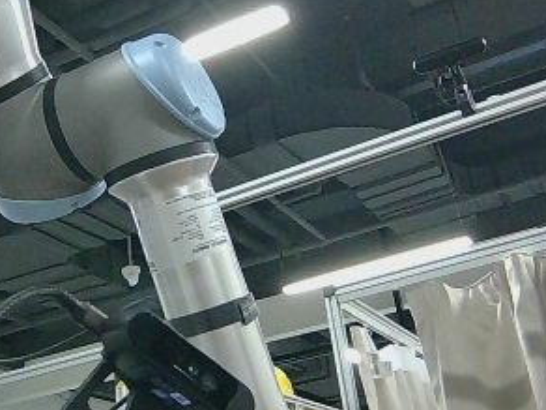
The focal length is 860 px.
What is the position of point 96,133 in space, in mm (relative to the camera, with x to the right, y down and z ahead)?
(-168, -67, 809)

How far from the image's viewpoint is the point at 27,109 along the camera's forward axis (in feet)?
2.691

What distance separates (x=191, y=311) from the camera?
0.795m

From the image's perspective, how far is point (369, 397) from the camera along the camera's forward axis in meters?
2.300

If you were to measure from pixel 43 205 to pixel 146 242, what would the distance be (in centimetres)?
12.0

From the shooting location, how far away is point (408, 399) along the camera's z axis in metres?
2.356

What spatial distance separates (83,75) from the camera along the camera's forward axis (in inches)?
32.57

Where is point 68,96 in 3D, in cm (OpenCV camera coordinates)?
(-19.7, -10.5, 81.8)

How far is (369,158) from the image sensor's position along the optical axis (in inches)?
60.44

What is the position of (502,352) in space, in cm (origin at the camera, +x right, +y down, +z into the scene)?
(49.3, 31.9, 193.8)

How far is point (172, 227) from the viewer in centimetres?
80.7

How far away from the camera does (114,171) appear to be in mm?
814

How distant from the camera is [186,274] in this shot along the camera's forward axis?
0.800 metres

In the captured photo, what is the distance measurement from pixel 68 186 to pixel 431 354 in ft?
4.391

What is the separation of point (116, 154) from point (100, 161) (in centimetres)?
2.2
